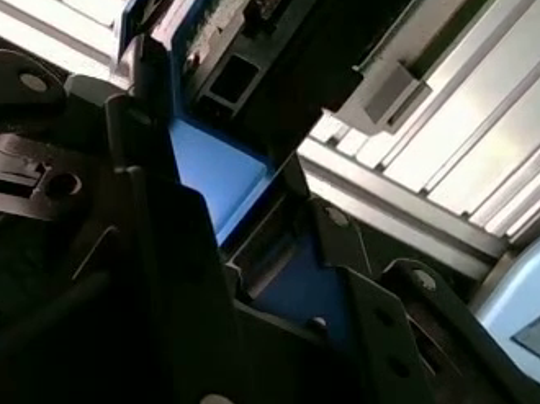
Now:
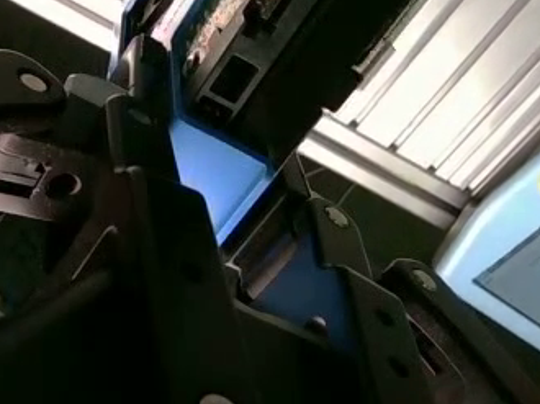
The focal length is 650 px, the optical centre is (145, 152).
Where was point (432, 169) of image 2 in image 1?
[466, 215]
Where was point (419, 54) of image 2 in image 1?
[452, 95]
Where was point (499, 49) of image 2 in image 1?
out of view
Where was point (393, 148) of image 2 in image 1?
[423, 193]
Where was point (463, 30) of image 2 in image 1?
[506, 65]
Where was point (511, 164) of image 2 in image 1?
out of view
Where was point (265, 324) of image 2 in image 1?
on the gripper
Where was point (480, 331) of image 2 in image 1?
on the gripper
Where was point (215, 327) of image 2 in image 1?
on the gripper
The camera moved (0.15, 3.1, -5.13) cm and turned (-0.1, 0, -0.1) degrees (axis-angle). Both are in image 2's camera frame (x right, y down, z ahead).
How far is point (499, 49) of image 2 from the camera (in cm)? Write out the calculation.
Match in image 1: out of view, so can't triangulate
Estimated depth ≈ 45.6 cm
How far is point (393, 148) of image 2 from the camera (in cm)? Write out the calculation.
Match in image 1: (423, 193)
Lens distortion: small
Without the rotation = (423, 193) rotated by (0.1, 0, 0.1) degrees = (423, 192)
Disparity in y = 192 − 148 = 44 px
Pixels from centre = 192 − 152 = 40 px
Depth = (focal length × move down − pixels from centre × move ahead) / disparity = (650 × 3.1 − 40 × (-5.13)) / 44 = (2015 − (-205.2)) / 44 = 2220.2 / 44 = 50.5 cm
